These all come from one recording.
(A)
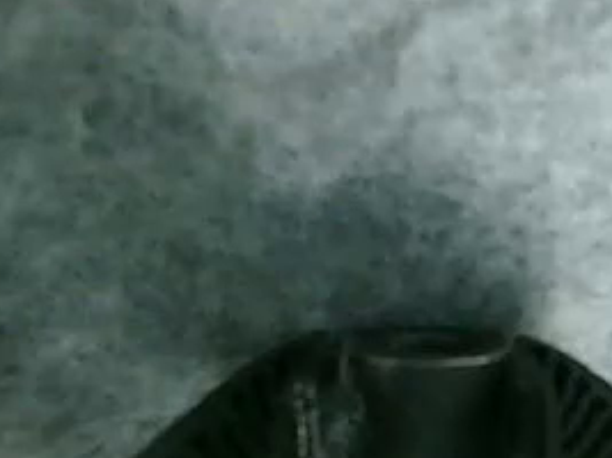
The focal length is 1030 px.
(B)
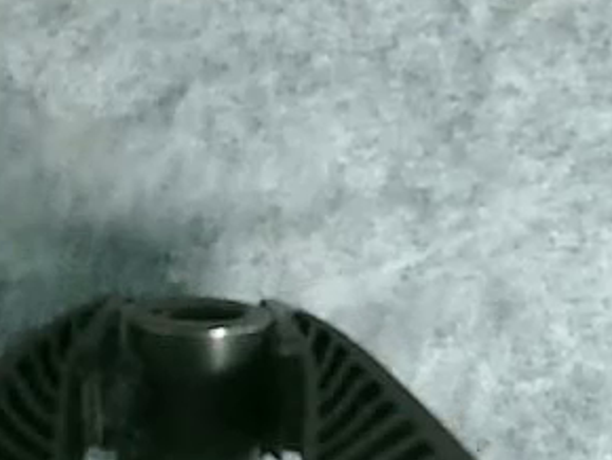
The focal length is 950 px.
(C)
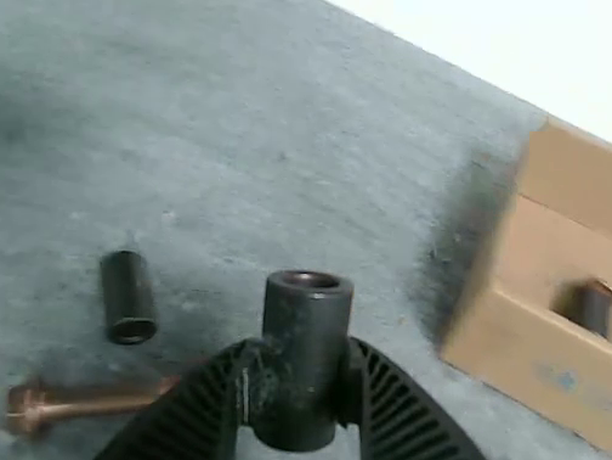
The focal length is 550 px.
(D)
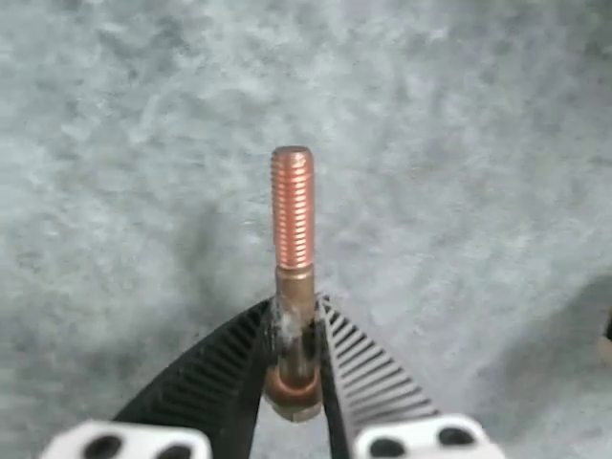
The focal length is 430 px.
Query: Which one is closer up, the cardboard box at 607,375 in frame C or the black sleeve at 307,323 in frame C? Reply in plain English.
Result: The black sleeve is nearer.
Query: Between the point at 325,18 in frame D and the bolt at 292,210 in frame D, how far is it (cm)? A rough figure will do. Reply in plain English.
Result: That's roughly 7 cm.
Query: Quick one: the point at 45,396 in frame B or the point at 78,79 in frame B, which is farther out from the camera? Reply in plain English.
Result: Probably the point at 78,79 in frame B.
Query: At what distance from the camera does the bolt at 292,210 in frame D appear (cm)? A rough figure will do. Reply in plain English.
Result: Maybe 10 cm.
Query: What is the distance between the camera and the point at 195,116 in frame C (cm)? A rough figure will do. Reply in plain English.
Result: 32 cm from the camera.
